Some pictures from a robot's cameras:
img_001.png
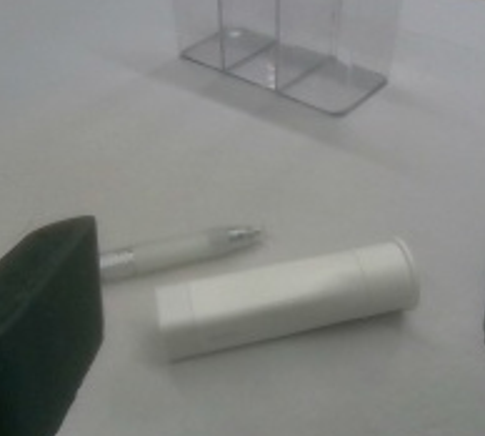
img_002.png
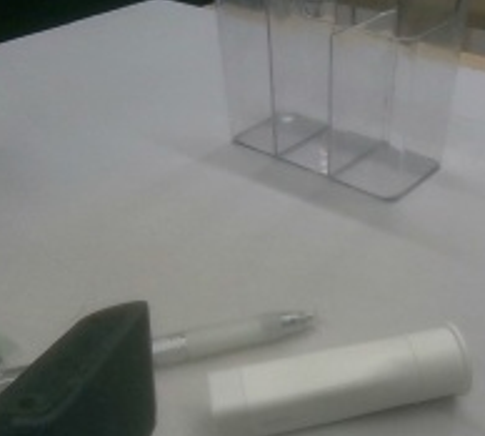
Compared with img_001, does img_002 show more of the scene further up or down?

Up

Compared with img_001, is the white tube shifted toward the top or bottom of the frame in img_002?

Bottom

